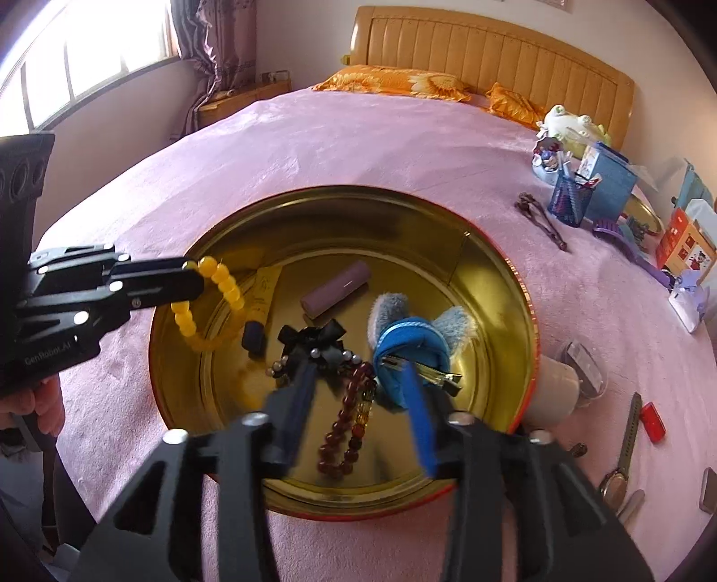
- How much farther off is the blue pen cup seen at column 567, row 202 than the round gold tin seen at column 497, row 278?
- Close to 19.9 cm.
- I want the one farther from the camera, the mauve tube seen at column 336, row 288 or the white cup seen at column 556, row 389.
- My answer is the mauve tube.
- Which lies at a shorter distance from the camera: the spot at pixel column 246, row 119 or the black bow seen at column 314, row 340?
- That would be the black bow seen at column 314, row 340.
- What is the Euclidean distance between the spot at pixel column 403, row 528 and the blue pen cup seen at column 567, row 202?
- Around 58.2 cm.
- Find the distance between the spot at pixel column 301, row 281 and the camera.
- Roughly 28.2 cm.
